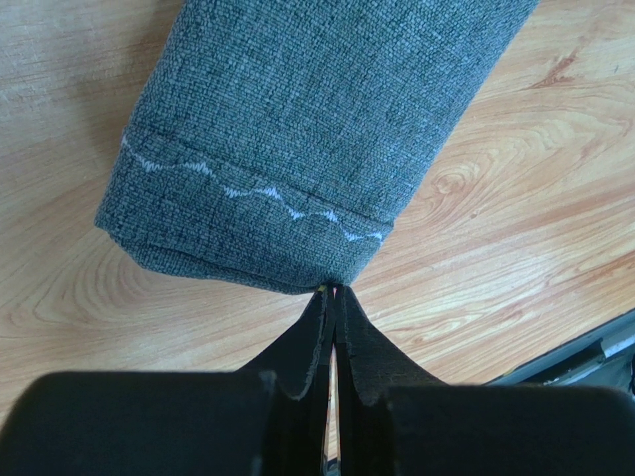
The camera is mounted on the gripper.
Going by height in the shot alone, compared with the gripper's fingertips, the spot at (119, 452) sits lower.
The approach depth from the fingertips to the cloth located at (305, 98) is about 2.8 centimeters.
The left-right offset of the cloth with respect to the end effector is 0.8 centimeters to the left.
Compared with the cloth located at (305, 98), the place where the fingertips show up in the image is lower.
